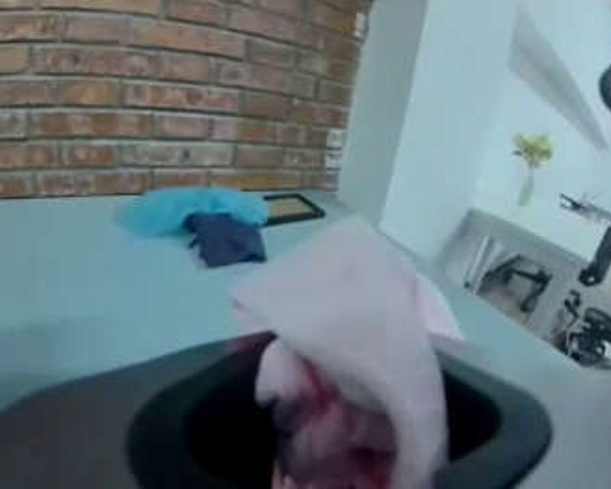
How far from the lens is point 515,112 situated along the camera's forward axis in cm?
111.9

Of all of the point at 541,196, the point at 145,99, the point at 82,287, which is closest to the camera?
the point at 82,287

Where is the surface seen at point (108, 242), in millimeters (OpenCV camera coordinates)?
(-304, 6, 393)

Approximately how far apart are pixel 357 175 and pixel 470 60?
1.411 feet

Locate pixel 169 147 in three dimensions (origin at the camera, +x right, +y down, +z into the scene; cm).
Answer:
(-28.5, -19.2, 53.3)

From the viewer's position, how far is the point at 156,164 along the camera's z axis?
53.8 cm

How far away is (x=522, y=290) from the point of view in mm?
1942

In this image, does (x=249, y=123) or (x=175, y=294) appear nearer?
(x=175, y=294)

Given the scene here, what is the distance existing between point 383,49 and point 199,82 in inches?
17.05

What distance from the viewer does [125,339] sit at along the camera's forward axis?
0.870 feet

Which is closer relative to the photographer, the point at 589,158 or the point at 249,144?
the point at 249,144

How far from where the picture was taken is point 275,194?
671mm

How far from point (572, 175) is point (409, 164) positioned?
3.12m

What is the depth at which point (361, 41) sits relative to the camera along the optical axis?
593 mm

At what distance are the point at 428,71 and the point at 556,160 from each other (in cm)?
219.0

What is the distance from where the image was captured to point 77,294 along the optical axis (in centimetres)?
29.6

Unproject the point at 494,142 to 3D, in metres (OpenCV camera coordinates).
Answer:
(0.923, -0.474, 1.126)

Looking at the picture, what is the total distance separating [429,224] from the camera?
0.77m

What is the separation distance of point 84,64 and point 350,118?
620mm

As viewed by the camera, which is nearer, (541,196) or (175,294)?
(175,294)

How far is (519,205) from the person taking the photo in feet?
3.30

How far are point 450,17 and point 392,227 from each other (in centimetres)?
53.2

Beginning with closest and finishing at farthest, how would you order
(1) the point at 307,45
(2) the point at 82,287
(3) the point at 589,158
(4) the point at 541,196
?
(2) the point at 82,287 → (1) the point at 307,45 → (4) the point at 541,196 → (3) the point at 589,158
